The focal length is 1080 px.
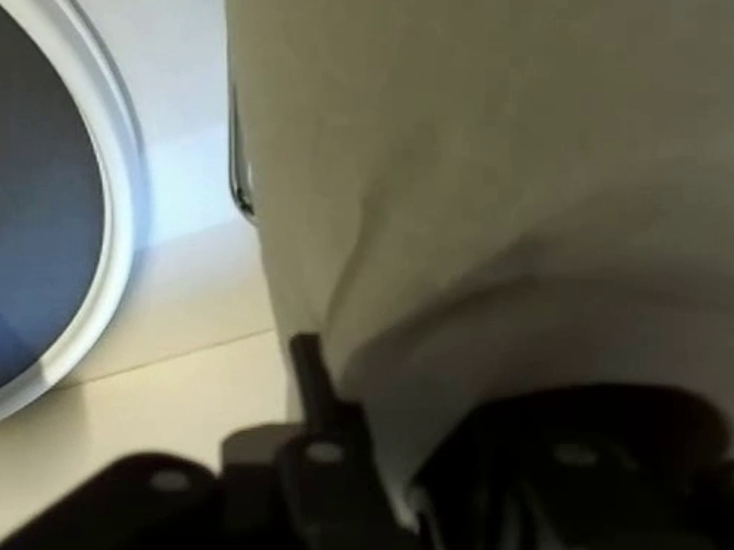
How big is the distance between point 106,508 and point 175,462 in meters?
0.011

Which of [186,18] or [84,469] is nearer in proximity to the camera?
[186,18]

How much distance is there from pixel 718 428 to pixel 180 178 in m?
0.428

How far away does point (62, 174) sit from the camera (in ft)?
1.684

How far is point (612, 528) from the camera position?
0.366 ft

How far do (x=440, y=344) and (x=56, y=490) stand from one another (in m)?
0.551

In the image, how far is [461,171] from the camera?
0.139 m

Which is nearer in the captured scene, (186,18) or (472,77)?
(472,77)

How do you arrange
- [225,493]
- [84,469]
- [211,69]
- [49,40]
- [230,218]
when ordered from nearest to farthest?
1. [225,493]
2. [49,40]
3. [211,69]
4. [230,218]
5. [84,469]

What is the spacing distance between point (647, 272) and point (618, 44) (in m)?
0.028

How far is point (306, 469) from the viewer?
0.408ft

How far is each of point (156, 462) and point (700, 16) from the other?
0.278ft

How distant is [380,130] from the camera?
148 millimetres

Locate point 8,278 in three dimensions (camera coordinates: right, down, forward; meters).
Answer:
(-0.194, 0.002, 0.562)

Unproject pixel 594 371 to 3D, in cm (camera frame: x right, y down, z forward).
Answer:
(2.9, 1.3, 14.9)

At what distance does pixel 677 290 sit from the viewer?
14.2 cm

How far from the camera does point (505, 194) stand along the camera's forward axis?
13.5 cm

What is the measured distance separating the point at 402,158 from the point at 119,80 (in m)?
0.380

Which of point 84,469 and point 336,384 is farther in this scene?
point 84,469

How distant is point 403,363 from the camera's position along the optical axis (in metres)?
0.144

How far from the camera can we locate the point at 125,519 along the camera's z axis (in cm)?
10.9

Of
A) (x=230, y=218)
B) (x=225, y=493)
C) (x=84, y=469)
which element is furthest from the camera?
(x=84, y=469)

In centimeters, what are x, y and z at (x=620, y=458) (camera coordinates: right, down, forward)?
(2.9, 2.2, 13.3)
